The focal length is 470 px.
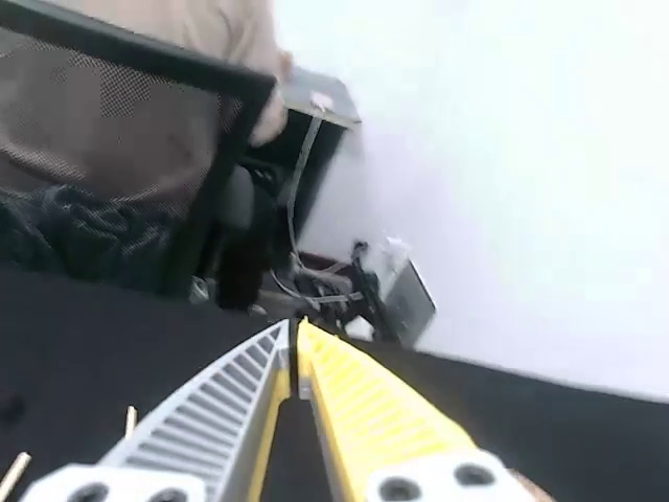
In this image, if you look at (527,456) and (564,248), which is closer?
(527,456)

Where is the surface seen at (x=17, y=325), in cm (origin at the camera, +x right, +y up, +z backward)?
(-26.0, -6.9, -40.5)

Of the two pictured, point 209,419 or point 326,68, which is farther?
point 326,68

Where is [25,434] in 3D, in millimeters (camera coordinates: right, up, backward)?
(-209, -133, -333)

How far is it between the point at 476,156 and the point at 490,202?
0.446 feet

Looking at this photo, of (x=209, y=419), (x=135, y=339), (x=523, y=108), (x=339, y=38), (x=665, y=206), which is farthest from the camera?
(x=339, y=38)

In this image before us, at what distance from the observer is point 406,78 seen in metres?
1.405

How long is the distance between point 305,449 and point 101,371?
0.182m

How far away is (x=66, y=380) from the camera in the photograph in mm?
379

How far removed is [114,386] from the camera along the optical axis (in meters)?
0.390

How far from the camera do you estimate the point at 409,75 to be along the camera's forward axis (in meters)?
1.401

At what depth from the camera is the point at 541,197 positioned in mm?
994

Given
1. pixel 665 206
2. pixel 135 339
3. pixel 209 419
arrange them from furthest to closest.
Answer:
1. pixel 665 206
2. pixel 135 339
3. pixel 209 419

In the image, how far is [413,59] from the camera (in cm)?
137.8

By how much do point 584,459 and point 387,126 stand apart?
1.124 m

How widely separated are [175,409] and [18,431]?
321mm

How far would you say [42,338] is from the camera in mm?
403

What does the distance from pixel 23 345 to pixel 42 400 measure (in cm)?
5.8

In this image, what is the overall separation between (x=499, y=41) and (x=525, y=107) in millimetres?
210

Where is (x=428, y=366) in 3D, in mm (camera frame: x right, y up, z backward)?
(125, -145, -570)

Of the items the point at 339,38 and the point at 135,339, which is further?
the point at 339,38

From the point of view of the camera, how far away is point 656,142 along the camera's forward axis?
78.7 cm

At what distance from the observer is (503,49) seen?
1.138 metres
